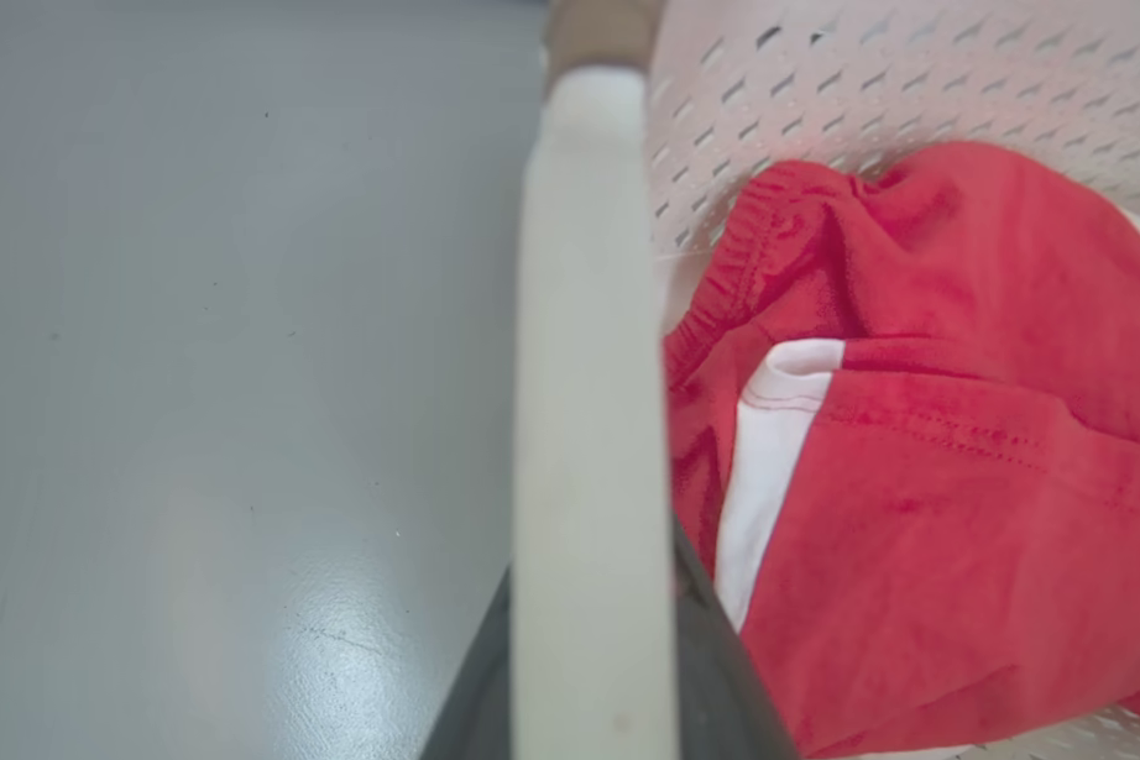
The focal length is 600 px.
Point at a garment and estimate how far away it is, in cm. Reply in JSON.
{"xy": [994, 366], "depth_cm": 14.1}
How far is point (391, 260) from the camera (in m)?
0.181
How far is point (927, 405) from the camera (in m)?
0.136
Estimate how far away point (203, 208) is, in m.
0.169
